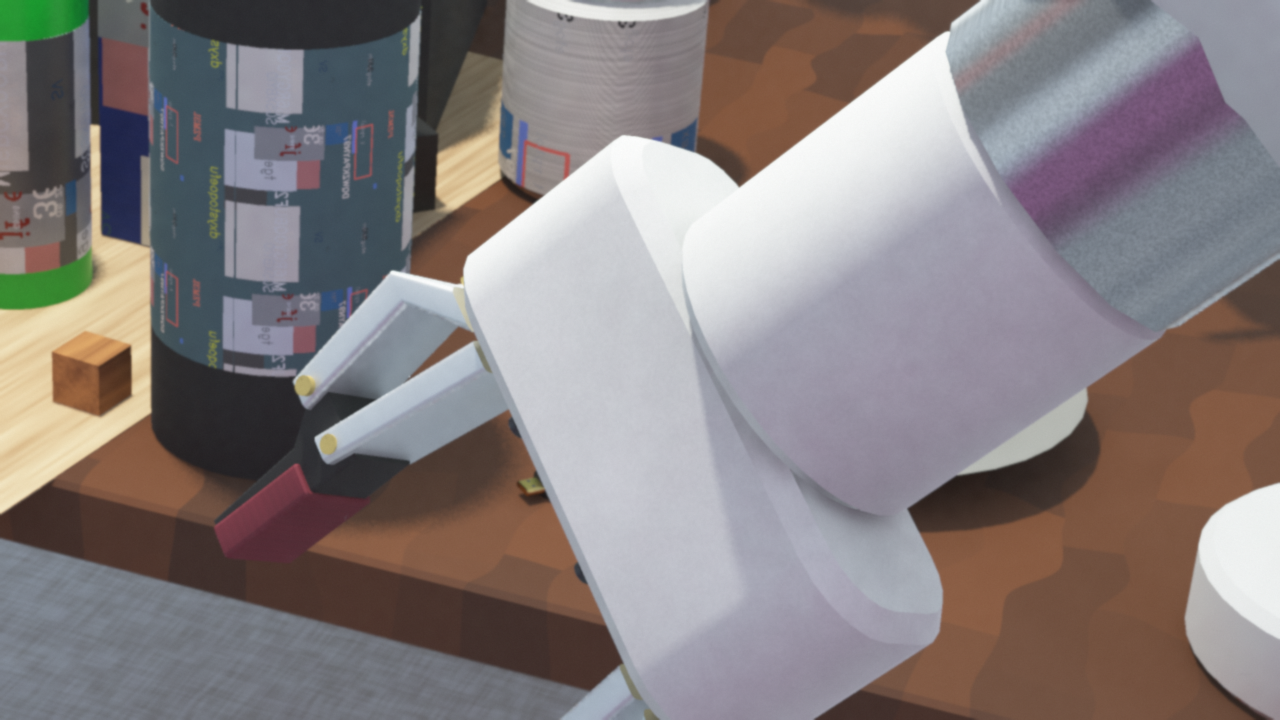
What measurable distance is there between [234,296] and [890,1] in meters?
0.598

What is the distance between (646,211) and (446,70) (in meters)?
0.708

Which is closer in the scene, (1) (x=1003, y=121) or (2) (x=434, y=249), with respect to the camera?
(1) (x=1003, y=121)

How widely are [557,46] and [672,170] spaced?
1.887ft

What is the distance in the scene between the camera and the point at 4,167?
3.344 feet

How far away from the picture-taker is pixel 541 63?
3.738 ft

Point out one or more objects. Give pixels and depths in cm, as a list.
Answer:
- block [92, 373]: 97.2 cm

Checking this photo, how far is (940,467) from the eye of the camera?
530 millimetres

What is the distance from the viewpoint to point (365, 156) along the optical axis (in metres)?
0.906

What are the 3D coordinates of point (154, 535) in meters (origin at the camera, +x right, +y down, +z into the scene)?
(-0.161, 0.058, 0.932)

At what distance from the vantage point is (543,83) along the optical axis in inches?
44.97

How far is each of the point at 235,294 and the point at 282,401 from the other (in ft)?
0.135

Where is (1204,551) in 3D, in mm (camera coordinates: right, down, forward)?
(179, 61, 888)

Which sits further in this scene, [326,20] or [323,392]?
[326,20]

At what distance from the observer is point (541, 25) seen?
1133mm

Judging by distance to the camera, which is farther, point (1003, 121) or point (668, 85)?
point (668, 85)

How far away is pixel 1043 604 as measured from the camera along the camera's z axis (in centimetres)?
91.4

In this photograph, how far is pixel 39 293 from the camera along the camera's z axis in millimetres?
1046
